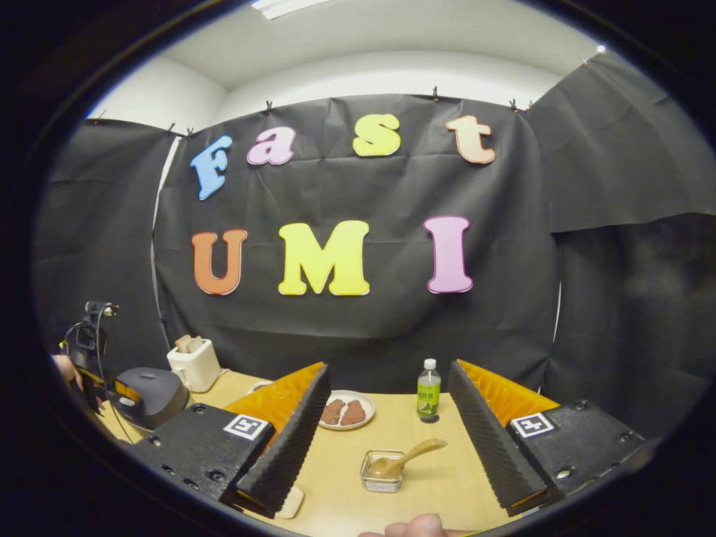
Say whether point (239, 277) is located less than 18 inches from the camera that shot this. no
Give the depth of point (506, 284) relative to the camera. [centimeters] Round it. 75 centimeters
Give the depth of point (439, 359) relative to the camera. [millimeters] 789 millimeters
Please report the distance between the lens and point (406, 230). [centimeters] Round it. 84 centimeters
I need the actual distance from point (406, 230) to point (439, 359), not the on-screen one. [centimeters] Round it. 56 centimeters
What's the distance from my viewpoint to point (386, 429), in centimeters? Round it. 49 centimeters
